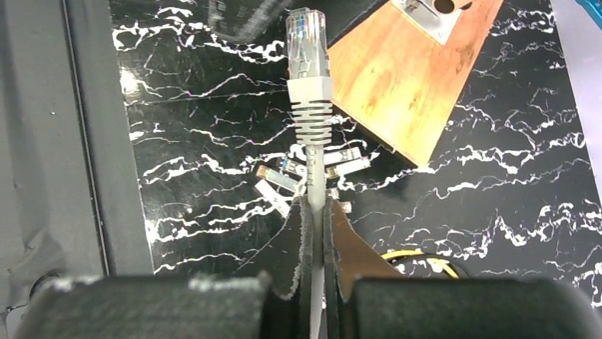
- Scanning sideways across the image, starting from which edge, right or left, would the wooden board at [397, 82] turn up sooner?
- right
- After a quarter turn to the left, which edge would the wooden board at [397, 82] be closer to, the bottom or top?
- top
